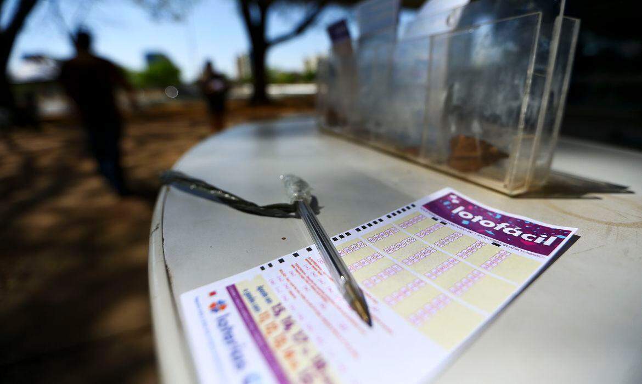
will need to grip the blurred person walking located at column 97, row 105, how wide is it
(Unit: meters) approx. 0.50 metres
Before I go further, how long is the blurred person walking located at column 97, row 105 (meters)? approx. 1.50 metres
